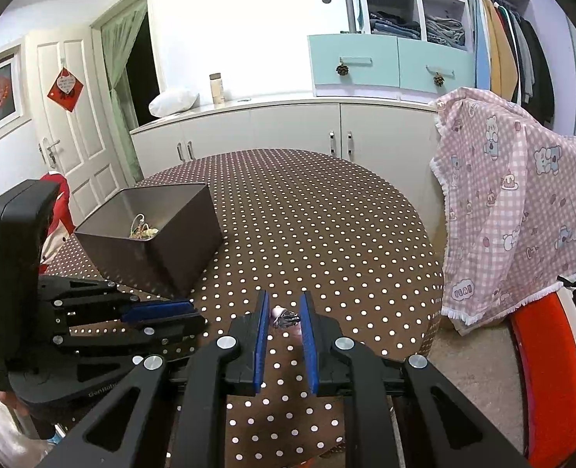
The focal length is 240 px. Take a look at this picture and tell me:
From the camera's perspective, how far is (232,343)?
7.6 centimetres

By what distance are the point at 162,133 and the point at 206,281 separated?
3.810ft

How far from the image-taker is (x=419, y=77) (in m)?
0.722

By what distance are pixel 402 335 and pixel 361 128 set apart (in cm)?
87.9

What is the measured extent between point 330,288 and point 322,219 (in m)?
0.098

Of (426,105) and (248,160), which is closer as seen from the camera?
(248,160)

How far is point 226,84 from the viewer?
4.136 ft

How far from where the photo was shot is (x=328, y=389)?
2.55 inches

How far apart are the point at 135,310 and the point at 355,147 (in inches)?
37.07

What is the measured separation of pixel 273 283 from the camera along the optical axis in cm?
19.7

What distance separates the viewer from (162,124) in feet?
3.313

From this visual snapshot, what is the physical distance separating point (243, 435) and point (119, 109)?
8.597ft

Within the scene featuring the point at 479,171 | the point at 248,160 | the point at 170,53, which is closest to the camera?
the point at 248,160

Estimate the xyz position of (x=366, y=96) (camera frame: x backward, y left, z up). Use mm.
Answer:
(-848, -329, 577)

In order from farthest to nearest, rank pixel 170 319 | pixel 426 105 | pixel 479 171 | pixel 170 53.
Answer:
pixel 170 53 > pixel 426 105 > pixel 479 171 > pixel 170 319

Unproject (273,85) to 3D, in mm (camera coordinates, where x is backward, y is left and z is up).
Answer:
(-1214, 79, 869)

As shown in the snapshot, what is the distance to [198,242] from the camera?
206mm

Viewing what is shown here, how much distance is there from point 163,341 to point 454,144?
3.291 feet

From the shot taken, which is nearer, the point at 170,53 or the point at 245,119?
the point at 245,119

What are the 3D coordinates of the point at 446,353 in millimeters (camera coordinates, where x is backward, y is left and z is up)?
(-641, -570, -424)

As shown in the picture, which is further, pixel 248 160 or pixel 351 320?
pixel 248 160

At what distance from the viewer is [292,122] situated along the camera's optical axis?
2.951 feet

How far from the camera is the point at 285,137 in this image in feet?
3.103
